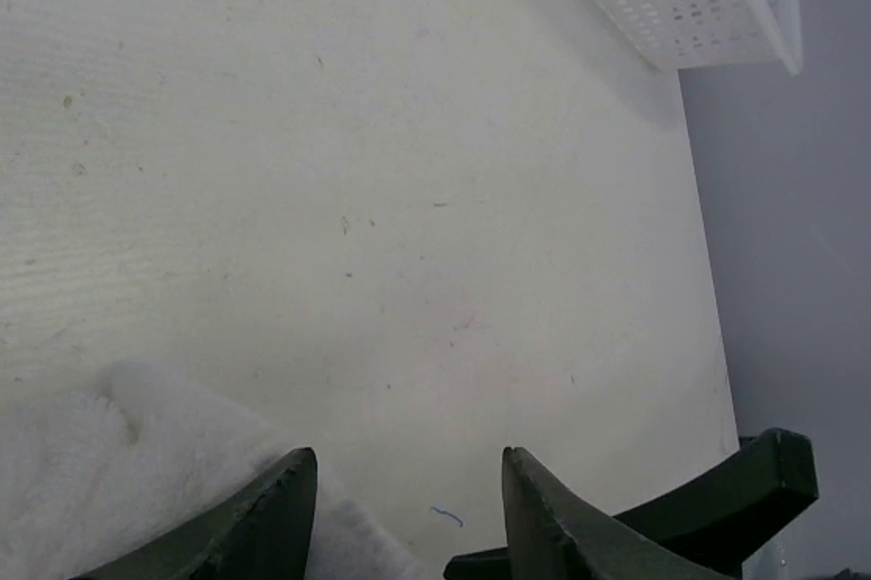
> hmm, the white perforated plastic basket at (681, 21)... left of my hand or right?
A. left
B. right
B. right
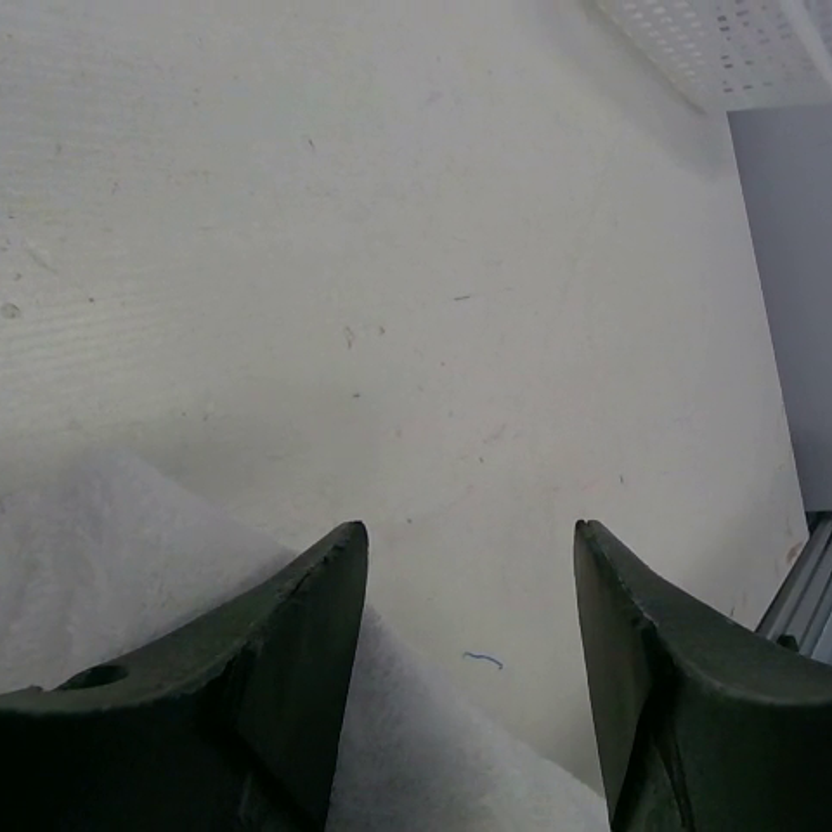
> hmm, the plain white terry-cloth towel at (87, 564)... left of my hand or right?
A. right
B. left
B. left
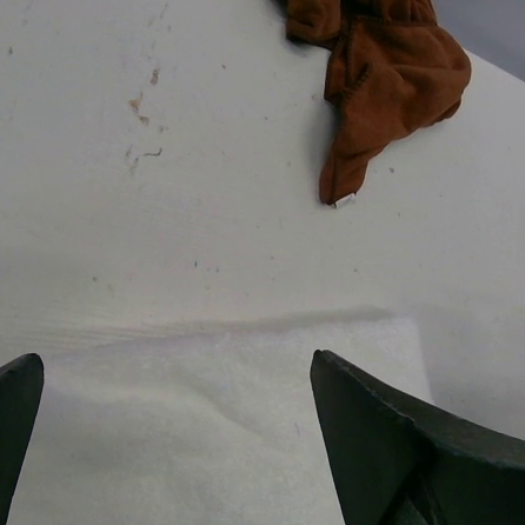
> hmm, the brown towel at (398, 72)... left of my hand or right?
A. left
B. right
B. right
